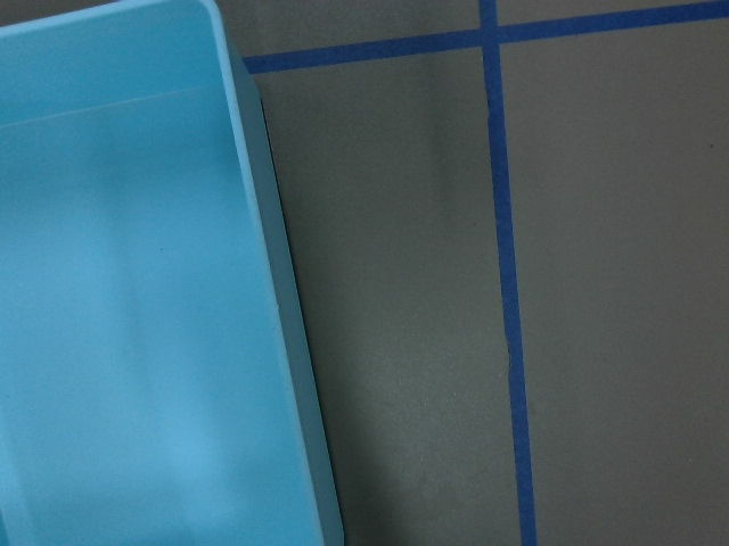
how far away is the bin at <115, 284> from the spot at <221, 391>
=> Approximately 94 mm.
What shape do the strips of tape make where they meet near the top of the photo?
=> A cross
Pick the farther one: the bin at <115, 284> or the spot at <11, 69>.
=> The bin at <115, 284>, it's more distant.
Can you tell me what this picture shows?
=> Part of an empty light-blue plastic bin sits on a dull grey surface marked with crossing dark blue lines.
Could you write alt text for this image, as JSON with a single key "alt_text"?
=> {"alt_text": "Close view from above of an empty light-blue bin beside crossing blue lines on a grey surface"}
